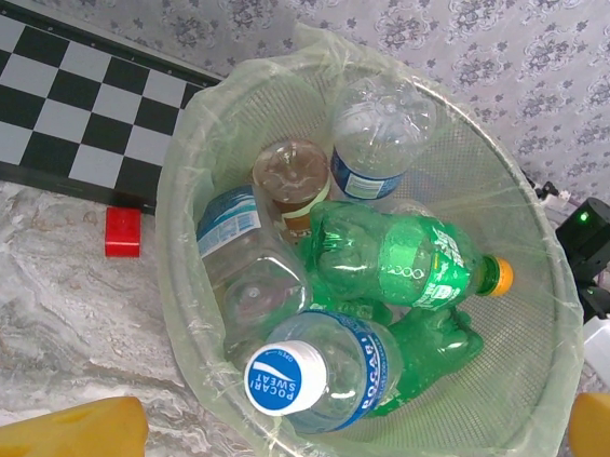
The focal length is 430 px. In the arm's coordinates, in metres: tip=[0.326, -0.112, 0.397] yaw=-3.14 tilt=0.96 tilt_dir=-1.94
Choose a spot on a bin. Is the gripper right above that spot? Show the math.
Bin: pixel (518, 433)
Where the gripper would land: (242, 432)
Error right in the image: about 0.154 m
Error up in the image: about 0.003 m
Image right, in the arm's axes = (cos(yaw), sin(yaw)) = (cos(-3.14), sin(-3.14)) = (-1.000, -0.002)
Image up, in the arm's axes = (-sin(yaw), cos(yaw)) = (0.002, -1.000)
Move = error right * image right + error up * image up = 0.154 * (-1.000, -0.002) + 0.003 * (0.002, -1.000) = (-0.154, -0.003) m
Target = tip + move = (0.326, -0.112) + (-0.154, -0.003) = (0.172, -0.115) m
Length of the move = sqrt((-0.154)^2 + (-0.003)^2) = 0.154 m
Lined up (within 0.02 m)? 0.154 >= 0.02, so no
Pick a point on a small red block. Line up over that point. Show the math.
Small red block: pixel (122, 230)
Where the gripper would land: (242, 432)
Error right in the image: about -0.083 m
Error up in the image: about 0.197 m
Image right, in the arm's axes = (cos(yaw), sin(yaw)) = (cos(-3.14), sin(-3.14)) = (-1.000, -0.002)
Image up, in the arm's axes = (-sin(yaw), cos(yaw)) = (0.002, -1.000)
Move = error right * image right + error up * image up = -0.083 * (-1.000, -0.002) + 0.197 * (0.002, -1.000) = (0.083, -0.197) m
Target = tip + move = (0.326, -0.112) + (0.083, -0.197) = (0.409, -0.309) m
Length of the move = sqrt(0.083^2 + (-0.197)^2) = 0.214 m
Lined up already (within 0.02 m)? 0.214 >= 0.02, so no
